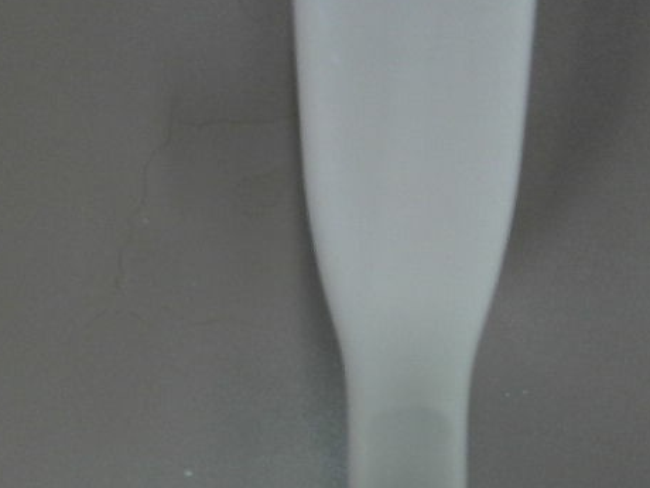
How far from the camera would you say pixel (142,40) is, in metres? 0.210 m
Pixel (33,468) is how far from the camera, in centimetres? 26.4 cm
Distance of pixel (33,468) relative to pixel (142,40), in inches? 6.8 in
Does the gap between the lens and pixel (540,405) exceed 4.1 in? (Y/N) Y
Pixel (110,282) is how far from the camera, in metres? 0.236 m
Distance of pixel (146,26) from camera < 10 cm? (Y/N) N
